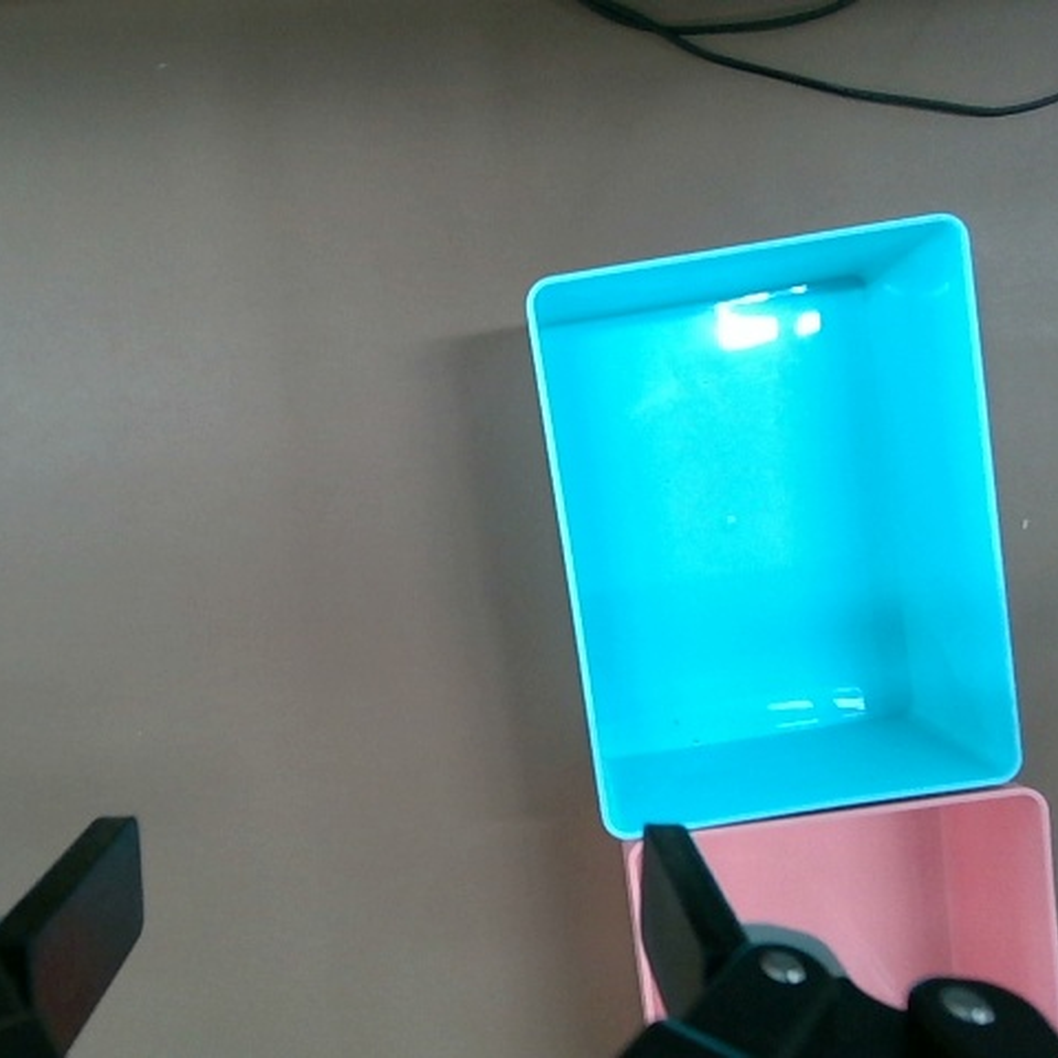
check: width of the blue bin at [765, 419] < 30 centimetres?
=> Yes.
